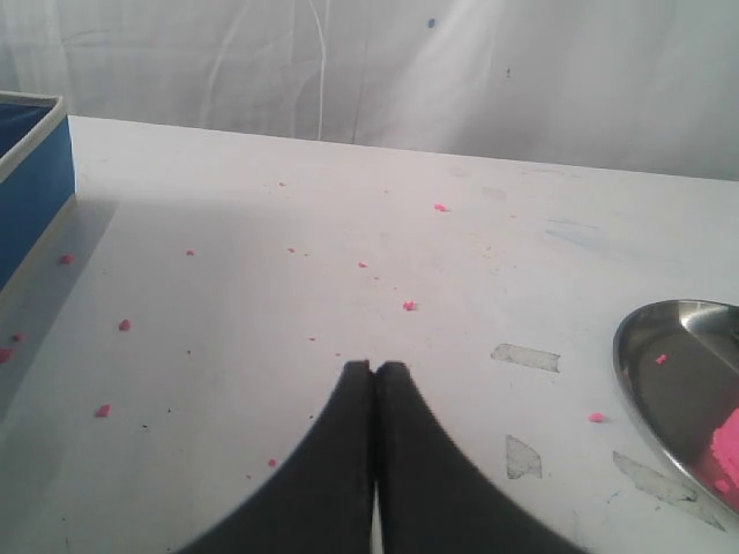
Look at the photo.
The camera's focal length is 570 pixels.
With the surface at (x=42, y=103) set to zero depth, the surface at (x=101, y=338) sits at -76 millimetres.
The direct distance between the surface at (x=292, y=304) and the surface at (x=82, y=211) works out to 216 millimetres.
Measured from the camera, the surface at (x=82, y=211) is 501 millimetres away.
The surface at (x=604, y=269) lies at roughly 544 millimetres from the camera.
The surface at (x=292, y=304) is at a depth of 437 millimetres.
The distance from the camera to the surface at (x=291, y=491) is 71 millimetres.
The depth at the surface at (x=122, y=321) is 389 millimetres.
